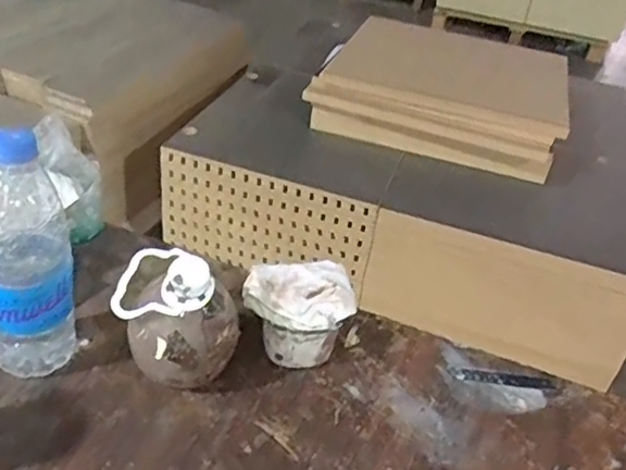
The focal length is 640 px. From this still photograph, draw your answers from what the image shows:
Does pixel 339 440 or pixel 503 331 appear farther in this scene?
pixel 503 331

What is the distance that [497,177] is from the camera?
57.87 inches

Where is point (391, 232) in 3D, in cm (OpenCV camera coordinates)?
(16.4, -0.6, 134.2)

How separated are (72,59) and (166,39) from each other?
11.36 inches

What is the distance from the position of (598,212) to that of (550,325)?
33.2 centimetres

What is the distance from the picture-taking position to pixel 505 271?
4.271 feet

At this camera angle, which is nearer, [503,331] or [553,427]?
[553,427]

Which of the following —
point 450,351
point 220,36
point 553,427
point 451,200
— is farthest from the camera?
point 220,36

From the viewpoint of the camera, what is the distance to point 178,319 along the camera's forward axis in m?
0.500

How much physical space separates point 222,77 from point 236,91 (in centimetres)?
31.5

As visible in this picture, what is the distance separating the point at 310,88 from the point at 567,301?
723mm

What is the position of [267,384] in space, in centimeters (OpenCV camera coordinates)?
(-4.0, 13.1, 56.5)

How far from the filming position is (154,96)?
1973mm

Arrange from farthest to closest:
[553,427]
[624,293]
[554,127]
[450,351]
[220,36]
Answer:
[220,36]
[554,127]
[624,293]
[450,351]
[553,427]

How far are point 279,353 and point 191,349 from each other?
0.094 metres

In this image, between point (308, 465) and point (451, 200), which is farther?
point (451, 200)

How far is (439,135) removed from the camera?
141.8 centimetres

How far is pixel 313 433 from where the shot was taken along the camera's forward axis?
53.0 cm

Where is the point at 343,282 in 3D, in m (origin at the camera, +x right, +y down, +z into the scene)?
(0.028, 0.043, 0.591)

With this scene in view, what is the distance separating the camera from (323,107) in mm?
1487

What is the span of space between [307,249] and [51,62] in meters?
1.046

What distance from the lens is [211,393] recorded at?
0.545 m

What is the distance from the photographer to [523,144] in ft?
4.563
